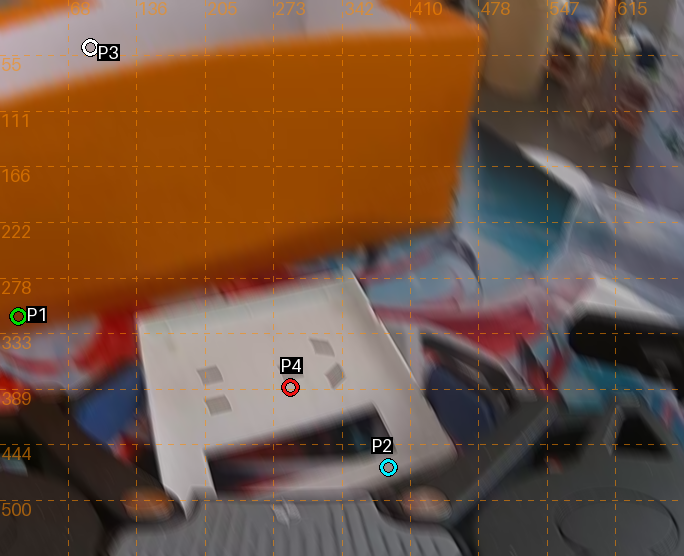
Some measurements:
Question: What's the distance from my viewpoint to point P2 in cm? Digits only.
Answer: 13.6

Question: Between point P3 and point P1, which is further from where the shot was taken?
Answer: point P3

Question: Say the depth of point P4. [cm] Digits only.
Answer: 15.4

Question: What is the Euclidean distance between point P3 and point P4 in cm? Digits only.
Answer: 26.3

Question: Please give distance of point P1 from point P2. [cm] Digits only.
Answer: 15.0

